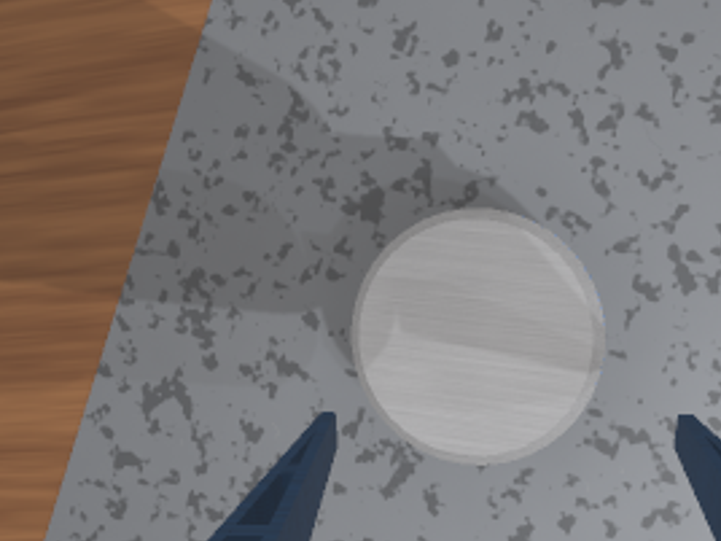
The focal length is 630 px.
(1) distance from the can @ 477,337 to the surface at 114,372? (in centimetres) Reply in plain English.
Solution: The distance separating the can @ 477,337 and the surface at 114,372 is roughly 16.5 cm.
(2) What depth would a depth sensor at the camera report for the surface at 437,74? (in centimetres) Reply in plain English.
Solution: The distance from the camera to the surface at 437,74 is 24.2 cm.
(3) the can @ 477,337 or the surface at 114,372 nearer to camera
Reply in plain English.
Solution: In the depth comparison of the can @ 477,337 and the surface at 114,372, the closer one is the can @ 477,337.
